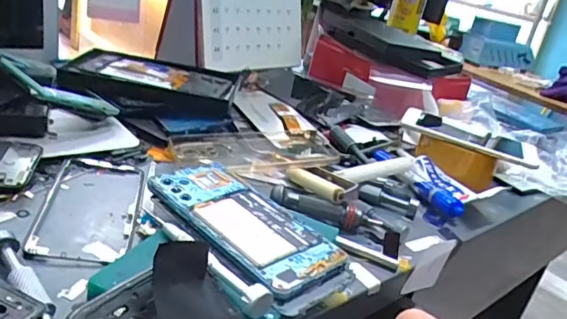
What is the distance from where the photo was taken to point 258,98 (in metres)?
0.67

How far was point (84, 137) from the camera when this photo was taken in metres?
0.48

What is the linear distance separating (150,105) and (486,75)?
3.871ft

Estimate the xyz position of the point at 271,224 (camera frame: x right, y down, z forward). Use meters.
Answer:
(-0.009, 0.048, 0.370)

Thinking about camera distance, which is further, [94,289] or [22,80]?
[22,80]

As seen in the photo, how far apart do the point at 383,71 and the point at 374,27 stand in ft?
0.29

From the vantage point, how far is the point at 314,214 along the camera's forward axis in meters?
0.44

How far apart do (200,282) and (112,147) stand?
0.980ft

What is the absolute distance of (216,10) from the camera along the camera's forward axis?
2.209 feet

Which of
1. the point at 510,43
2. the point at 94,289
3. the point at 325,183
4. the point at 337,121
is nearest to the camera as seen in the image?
the point at 94,289

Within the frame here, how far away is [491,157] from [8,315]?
490 mm

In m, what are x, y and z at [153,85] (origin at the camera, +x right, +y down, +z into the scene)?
(-0.144, -0.082, 0.558)

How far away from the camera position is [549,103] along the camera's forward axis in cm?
124.9

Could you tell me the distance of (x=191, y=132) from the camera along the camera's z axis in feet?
1.72

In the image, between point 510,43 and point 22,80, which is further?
point 510,43

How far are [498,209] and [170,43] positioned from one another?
470mm

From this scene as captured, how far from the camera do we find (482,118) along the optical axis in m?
0.68

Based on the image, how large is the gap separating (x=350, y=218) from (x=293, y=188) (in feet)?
0.25

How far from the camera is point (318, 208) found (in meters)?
0.44

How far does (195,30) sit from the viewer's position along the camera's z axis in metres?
0.66

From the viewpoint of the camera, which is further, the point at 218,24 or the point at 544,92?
the point at 544,92

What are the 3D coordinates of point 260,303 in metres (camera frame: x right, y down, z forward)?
(-0.013, 0.084, 0.293)

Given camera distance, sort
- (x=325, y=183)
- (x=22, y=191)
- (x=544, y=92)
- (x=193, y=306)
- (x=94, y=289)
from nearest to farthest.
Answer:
(x=193, y=306), (x=94, y=289), (x=22, y=191), (x=325, y=183), (x=544, y=92)
